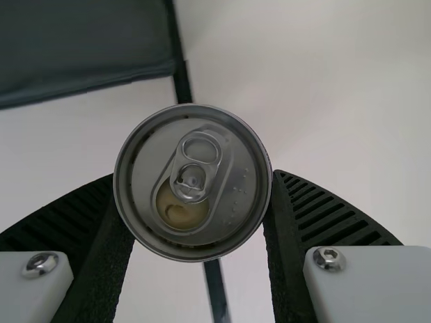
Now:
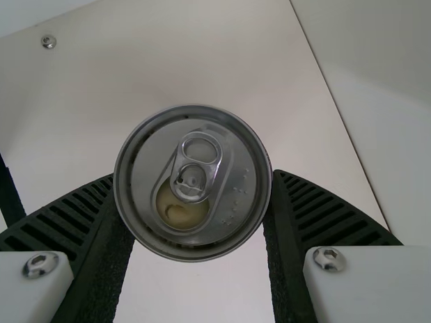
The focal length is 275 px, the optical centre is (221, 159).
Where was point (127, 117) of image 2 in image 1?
[302, 36]
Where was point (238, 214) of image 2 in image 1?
moved
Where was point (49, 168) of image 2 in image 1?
[230, 64]
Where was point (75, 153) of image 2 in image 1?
[254, 56]
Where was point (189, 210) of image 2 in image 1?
moved
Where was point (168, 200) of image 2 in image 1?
moved
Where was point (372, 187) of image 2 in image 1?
out of view
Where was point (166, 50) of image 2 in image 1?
out of view
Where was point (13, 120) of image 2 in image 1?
[209, 21]
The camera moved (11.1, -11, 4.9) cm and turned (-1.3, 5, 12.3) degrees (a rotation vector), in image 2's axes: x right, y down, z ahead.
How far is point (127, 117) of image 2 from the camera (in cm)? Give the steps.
Match in image 1: (302, 36)
Lens distortion: small
With the camera's turn undone = (302, 36) rotated by (1.3, -5, -12.3) degrees = (249, 19)
Parallax in x = 249 - 127 = 122 px
Pixels from centre = 249 - 221 = 28 px
Depth = (focal length · move right - pixels from centre · move ahead) / parallax = (275 · 11.1 - 28 · 4.9) / 122 = (3052.5 - 137.2) / 122 = 2915.3 / 122 = 23.9 cm
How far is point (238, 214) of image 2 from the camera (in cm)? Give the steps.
Match in image 1: it moved, so can't triangulate
Depth by eye ≈ 9.8 cm
